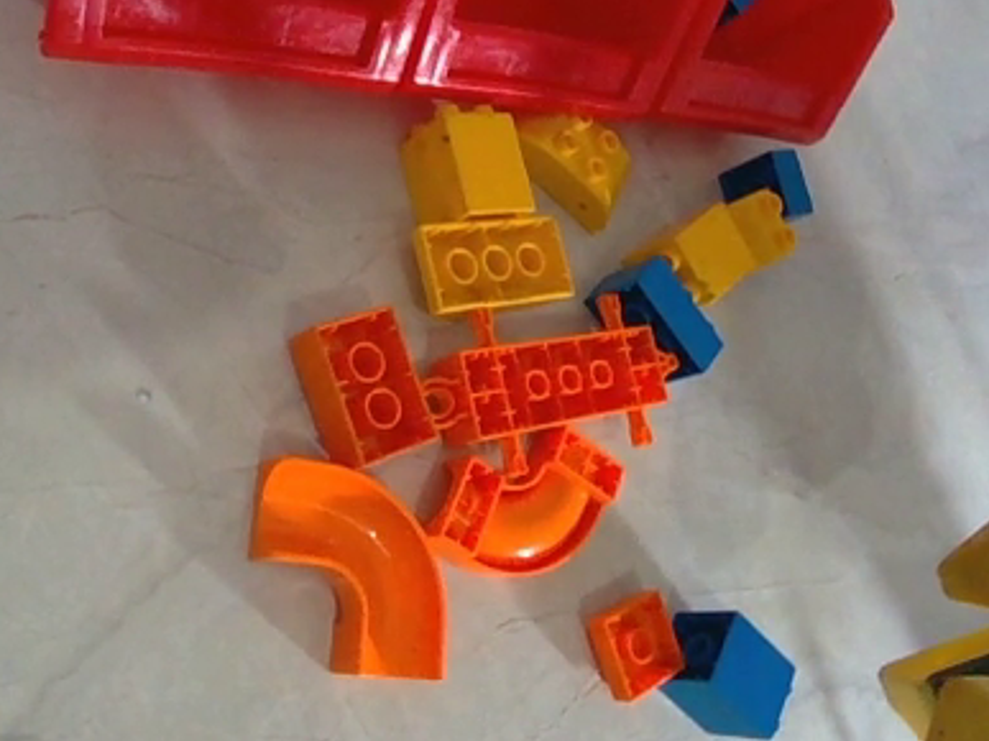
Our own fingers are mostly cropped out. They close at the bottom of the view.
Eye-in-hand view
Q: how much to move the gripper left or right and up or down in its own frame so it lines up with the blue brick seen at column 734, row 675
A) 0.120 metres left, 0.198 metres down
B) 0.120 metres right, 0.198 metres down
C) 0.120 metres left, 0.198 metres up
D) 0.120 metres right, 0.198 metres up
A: B) 0.120 metres right, 0.198 metres down
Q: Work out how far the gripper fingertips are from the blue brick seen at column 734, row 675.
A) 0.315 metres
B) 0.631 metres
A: A) 0.315 metres
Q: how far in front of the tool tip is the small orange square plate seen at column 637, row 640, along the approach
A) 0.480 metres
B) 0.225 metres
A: B) 0.225 metres
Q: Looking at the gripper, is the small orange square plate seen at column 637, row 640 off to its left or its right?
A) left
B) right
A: B) right
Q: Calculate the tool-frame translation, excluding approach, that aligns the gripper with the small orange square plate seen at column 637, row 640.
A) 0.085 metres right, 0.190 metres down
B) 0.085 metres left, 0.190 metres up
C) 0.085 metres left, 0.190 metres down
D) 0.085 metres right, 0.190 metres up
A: A) 0.085 metres right, 0.190 metres down
